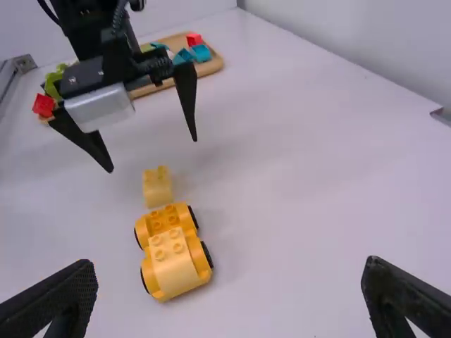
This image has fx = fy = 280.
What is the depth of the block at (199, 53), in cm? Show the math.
Actual size ≈ 3.6 cm
Opposite edges: (193, 55), (209, 51)
Size in the image = sqrt((209 - 193)^2 + (55 - 51)^2) = 16 px
Depth = focal length * actual size / size in the image = 280 * 3.6 / 16 = 63.0 cm
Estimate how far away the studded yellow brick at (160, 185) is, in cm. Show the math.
Actual size ≈ 3.4 cm
Opposite edges: (143, 189), (171, 184)
Size in the image = sqrt((171 - 143)^2 + (189 - 184)^2) = 28 px
Depth = focal length * actual size / size in the image = 280 * 3.4 / 28 = 34.0 cm
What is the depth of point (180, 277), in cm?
22.5
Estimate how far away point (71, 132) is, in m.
0.255
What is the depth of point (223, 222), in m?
0.297
